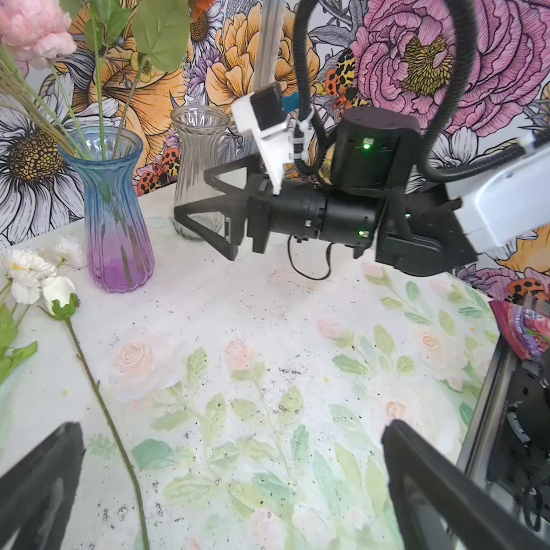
If you push the vase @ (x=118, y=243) sideways from its right side, as seen from the camera, does it move away from the gripper or toward the gripper? -> away from the gripper
As the wrist camera sees it, which direction, left or right, brings the gripper toward contact with the vase? -> left
